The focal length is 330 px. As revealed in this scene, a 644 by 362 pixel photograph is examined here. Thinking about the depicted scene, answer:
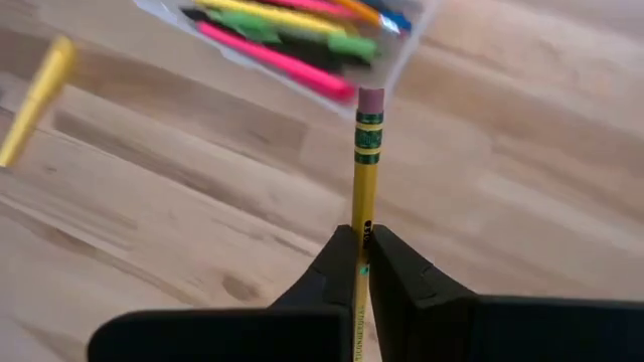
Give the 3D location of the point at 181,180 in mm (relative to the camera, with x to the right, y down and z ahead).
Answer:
(-129, 0, 285)

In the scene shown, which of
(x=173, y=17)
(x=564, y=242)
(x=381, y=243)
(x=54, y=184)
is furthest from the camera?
(x=54, y=184)

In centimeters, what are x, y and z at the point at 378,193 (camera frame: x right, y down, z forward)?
(4.0, 1.0, 25.9)

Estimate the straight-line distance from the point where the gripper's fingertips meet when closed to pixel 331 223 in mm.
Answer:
158

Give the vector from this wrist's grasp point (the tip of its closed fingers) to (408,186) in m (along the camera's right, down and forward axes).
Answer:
(0.052, -0.014, 0.146)

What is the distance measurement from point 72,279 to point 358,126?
0.351 m

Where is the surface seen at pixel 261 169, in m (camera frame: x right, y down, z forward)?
(-0.056, -0.009, 0.273)

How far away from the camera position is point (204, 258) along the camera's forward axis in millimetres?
285

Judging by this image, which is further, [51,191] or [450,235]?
[51,191]

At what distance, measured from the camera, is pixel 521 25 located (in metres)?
0.237

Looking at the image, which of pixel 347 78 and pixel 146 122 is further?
pixel 146 122

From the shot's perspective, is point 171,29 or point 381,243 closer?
point 381,243

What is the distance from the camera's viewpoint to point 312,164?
266 millimetres

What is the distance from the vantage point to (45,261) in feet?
1.021

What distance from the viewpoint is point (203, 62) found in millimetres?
277

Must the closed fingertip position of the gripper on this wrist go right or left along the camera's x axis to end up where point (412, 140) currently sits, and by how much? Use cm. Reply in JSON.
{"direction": "right", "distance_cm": 5.4}

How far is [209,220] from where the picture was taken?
283mm

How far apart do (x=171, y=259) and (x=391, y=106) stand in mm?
232

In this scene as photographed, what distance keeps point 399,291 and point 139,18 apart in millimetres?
329

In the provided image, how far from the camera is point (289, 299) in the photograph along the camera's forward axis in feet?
0.198

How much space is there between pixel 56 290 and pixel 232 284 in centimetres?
18.2

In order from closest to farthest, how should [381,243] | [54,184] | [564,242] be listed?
[381,243] < [564,242] < [54,184]

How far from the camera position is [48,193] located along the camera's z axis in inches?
12.10

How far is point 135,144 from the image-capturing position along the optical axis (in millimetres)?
291

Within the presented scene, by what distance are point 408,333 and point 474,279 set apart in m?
0.216

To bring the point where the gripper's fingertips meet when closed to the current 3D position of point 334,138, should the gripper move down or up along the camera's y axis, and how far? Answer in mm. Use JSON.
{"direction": "up", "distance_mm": 53}

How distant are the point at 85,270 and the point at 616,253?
1.461 feet
